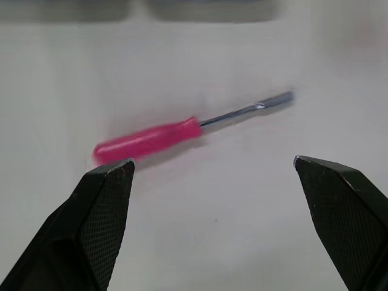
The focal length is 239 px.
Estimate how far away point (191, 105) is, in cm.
18.8
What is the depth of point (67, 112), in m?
0.177
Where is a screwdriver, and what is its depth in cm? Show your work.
Pixel: (182, 132)
Opposite edges: (94, 158), (294, 98)
Size in the image = √((294 − 94)² + (158 − 98)²) = 209 px
Actual size ≈ 16.6 cm
Distance from the camera = focal length × actual size ÷ size in the image = 239 × 16.6 ÷ 209 = 19.0 cm
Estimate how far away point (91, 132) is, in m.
0.179
